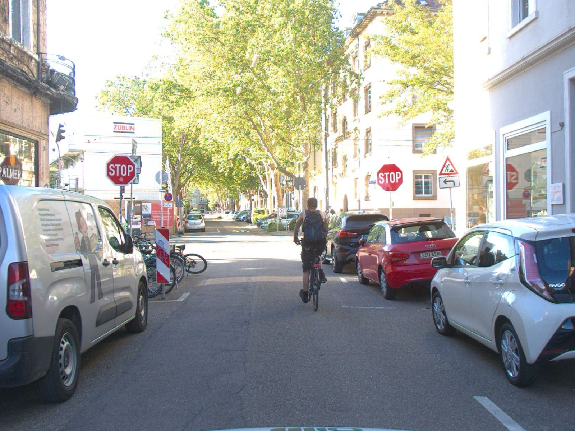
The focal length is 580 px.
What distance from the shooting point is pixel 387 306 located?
9968 mm

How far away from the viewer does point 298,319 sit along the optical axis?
8.53 metres

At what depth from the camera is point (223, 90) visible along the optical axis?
40.6m

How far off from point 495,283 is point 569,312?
0.86 metres

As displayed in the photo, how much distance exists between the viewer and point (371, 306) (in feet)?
32.5

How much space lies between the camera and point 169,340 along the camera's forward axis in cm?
720

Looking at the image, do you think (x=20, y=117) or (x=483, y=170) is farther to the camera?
(x=483, y=170)

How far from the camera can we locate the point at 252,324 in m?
7.96

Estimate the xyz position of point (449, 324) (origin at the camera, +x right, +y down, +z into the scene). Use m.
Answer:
(2.14, 1.37, 7.70)

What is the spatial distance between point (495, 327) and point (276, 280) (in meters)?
7.99

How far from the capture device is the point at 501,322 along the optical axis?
5.77 m

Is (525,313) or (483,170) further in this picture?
(483,170)

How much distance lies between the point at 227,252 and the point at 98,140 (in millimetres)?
25374

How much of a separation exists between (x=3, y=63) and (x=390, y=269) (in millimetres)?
9057

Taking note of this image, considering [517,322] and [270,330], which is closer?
[517,322]

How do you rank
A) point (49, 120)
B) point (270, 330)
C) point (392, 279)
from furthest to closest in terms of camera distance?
point (49, 120)
point (392, 279)
point (270, 330)

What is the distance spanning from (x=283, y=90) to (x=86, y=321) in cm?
3217

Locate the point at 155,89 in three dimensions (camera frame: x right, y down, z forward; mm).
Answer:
(-10129, -9154, 44328)

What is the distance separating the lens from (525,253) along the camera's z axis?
17.8 feet

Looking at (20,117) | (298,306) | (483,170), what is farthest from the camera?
(483,170)

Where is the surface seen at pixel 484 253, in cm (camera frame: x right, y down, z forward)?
(209, 38, 614)

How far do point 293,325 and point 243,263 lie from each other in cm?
1057

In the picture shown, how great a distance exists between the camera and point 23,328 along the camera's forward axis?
4.31m
